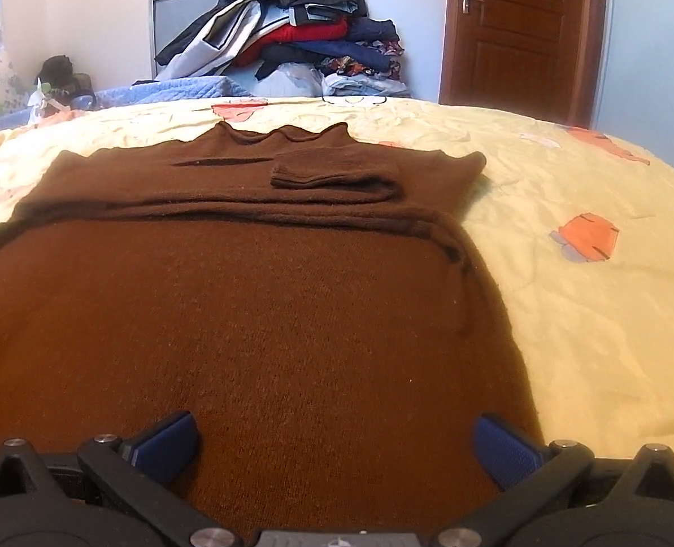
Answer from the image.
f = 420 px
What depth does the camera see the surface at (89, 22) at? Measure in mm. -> 2123 mm
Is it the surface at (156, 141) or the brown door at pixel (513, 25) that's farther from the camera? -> the brown door at pixel (513, 25)
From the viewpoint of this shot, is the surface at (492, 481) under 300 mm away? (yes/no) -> yes
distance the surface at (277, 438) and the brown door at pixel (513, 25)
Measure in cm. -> 264.0 cm
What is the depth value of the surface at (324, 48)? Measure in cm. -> 183.9 cm
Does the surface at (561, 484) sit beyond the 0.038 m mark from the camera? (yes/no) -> yes
